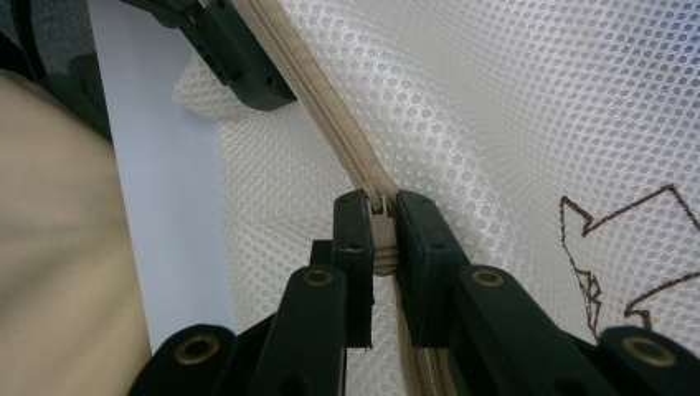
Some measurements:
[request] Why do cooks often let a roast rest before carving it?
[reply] So it keeps more of its juices
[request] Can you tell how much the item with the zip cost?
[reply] No, I can't tell its price from the photo.
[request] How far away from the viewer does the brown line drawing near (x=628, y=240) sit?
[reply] 5.0 inches
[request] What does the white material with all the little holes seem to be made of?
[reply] Synthetic mesh fabric
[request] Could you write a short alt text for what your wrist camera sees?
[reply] A black gripper holds the pull of a beige zipper on white mesh fabric.
